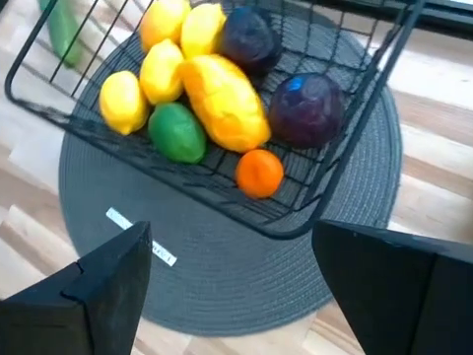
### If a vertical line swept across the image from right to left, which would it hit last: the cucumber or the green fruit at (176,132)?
The cucumber.

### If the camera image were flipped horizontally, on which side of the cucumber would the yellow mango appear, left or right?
Left.

